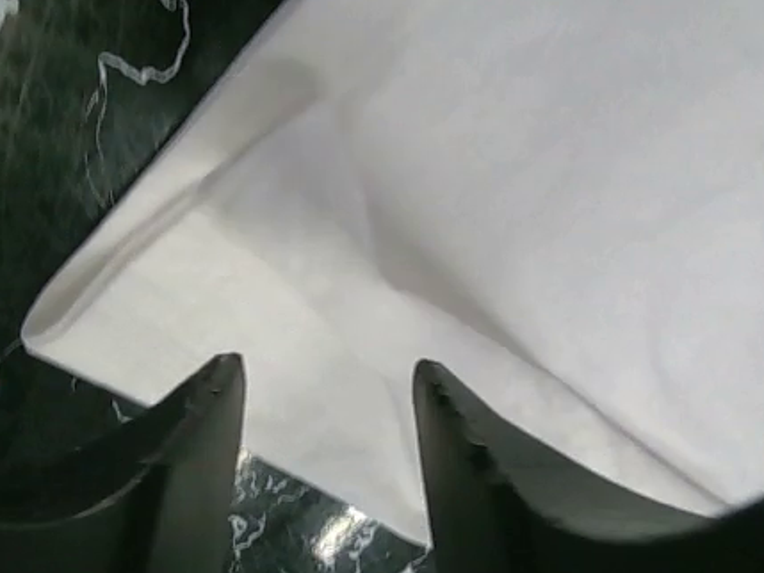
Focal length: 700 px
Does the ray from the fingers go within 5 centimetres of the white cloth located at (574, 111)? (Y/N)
N
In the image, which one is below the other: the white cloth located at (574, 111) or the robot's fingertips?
the robot's fingertips
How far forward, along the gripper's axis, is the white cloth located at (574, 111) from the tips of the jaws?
83 millimetres
